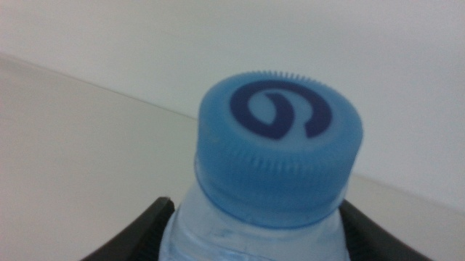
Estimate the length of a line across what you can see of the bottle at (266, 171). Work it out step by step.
True size ≈ 18.3 cm
Endpoints: (194, 163), (347, 180)
Size in the image = √((347 - 194)² + (180 - 163)²) = 154 px
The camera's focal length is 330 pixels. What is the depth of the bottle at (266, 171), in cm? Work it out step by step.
Depth = focal length × true size / size in the image = 330 × 18.3 / 154 = 39.2 cm
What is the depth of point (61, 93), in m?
0.479
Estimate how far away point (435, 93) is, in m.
0.312
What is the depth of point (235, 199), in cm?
35.3
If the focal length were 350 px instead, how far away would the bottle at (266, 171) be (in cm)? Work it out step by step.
Depth = focal length × true size / size in the image = 350 × 18.3 / 154 = 41.6 cm
